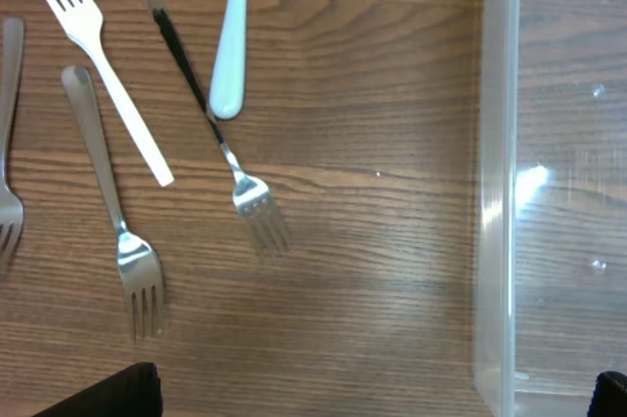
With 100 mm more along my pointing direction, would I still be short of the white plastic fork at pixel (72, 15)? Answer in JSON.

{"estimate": true}

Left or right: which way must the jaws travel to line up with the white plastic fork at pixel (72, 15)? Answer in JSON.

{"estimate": "left"}

